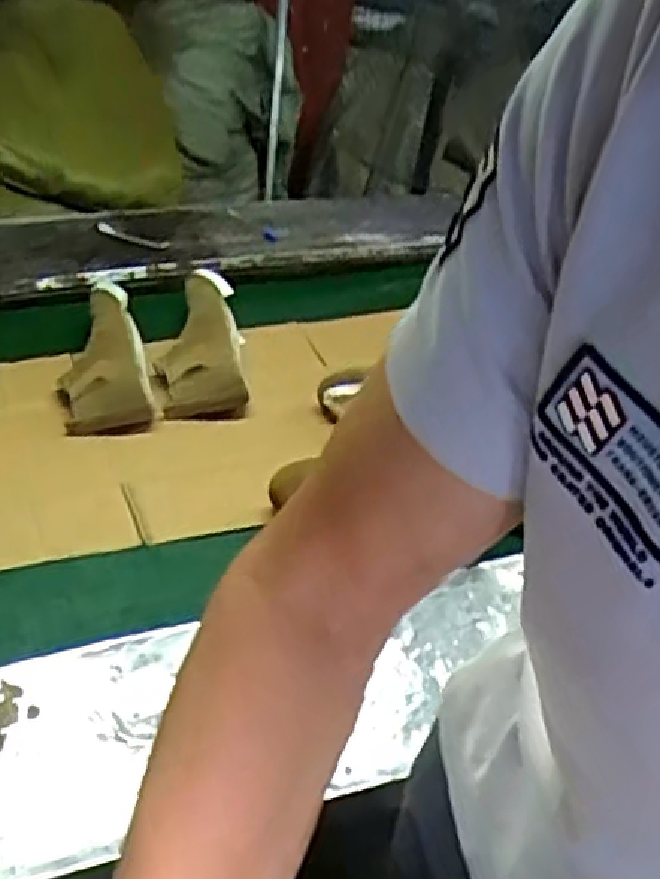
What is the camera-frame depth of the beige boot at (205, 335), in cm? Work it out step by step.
Edge pixels: (194, 270), (215, 418)
Real size across the view ≈ 22.1 cm
Apparent size = √((215 − 194)² + (418 − 270)²) = 149 px
Focal length ≈ 920 px
Distance = focal length × real size / apparent size = 920 × 22.1 / 149 = 136.5 cm
